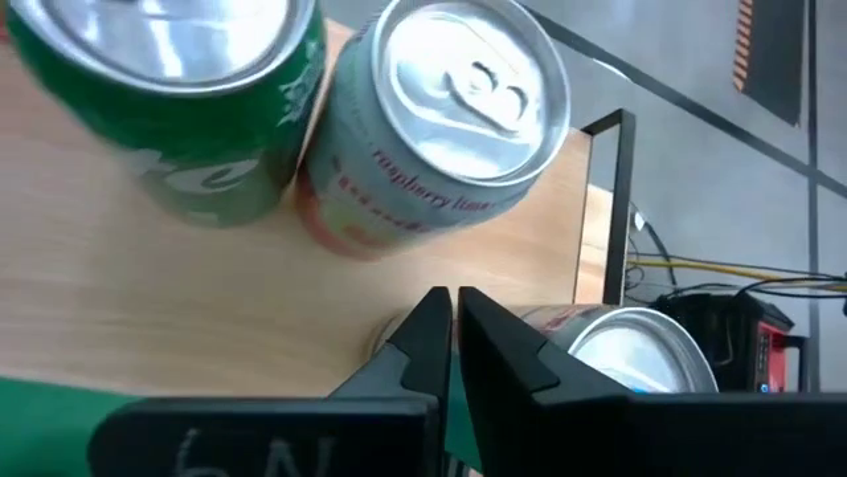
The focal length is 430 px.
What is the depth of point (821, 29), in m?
2.398
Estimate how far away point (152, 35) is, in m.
0.078
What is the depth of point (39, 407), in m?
0.161
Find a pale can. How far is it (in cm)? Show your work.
Position in the image: (440, 137)
Endpoints: (329, 93), (544, 168)
Span in pixels = sqrt((544 - 329)^2 + (168 - 93)^2) = 228 px
Actual span ≈ 5.7 cm
Distance from the camera = focal length * actual span / span in pixels = 430 * 5.7 / 228 = 10.8 cm
